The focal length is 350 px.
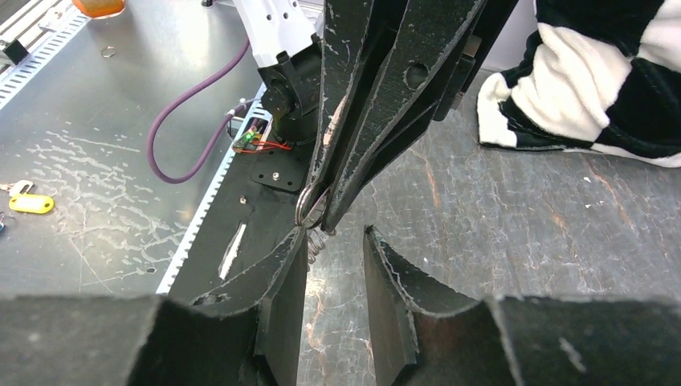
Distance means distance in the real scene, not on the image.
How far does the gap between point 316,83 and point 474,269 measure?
29.3 centimetres

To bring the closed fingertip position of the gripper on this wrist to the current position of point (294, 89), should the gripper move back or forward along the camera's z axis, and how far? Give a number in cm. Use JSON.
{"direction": "forward", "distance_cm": 22.7}

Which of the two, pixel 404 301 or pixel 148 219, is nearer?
pixel 404 301

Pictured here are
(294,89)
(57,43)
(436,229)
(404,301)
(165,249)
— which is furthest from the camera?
(57,43)

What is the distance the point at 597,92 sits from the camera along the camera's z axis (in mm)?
442

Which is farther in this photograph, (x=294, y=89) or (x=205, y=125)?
(x=205, y=125)

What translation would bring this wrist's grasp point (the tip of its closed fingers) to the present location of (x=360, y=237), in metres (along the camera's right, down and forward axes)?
(0.028, 0.038, 0.288)

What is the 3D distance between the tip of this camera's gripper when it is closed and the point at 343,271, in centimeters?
27.7

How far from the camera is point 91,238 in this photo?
0.412 meters

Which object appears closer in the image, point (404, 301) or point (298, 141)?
point (404, 301)

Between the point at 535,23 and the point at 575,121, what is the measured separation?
0.743ft

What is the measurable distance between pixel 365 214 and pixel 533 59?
346 mm

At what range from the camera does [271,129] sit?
49.8 centimetres

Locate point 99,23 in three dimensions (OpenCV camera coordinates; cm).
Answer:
(-41.5, -29.5, 59.6)

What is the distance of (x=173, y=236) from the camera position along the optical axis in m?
0.420

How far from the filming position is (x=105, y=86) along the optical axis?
0.529 meters

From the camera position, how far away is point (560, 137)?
50.7cm

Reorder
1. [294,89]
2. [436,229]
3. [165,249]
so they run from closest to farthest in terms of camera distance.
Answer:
[294,89], [165,249], [436,229]

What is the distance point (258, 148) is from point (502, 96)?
38.9 cm

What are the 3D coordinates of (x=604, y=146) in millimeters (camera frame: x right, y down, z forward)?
(380, -68, 492)

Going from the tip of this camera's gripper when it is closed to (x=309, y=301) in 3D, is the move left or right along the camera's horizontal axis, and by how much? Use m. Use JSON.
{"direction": "left", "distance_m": 0.032}

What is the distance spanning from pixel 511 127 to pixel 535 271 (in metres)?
0.220

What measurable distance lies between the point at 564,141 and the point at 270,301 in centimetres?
57.1

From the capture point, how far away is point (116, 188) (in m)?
0.446

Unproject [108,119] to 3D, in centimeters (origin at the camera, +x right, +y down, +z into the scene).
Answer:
(-33.3, -10.8, 49.9)

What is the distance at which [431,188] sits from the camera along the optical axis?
1.574 feet

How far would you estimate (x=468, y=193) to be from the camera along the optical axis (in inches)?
18.89
